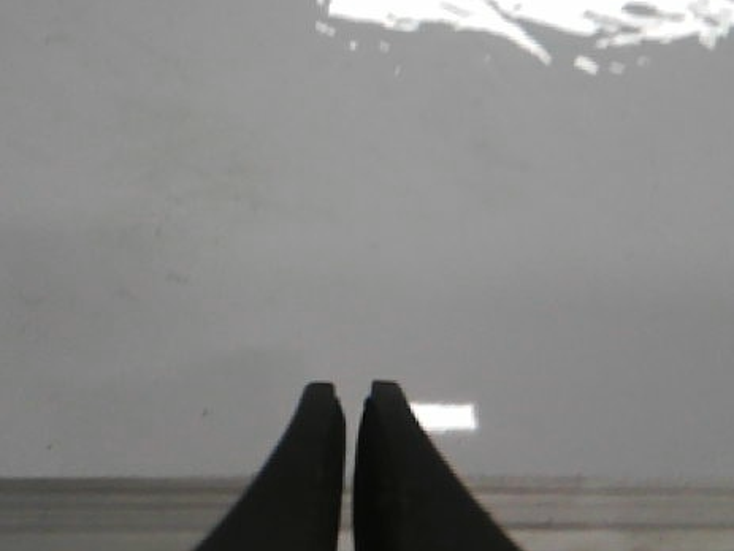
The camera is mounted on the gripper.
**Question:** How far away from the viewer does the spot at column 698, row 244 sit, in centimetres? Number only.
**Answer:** 20.1

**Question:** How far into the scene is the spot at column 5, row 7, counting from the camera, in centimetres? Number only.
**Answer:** 18.8

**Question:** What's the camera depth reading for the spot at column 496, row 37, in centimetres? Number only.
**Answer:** 20.1

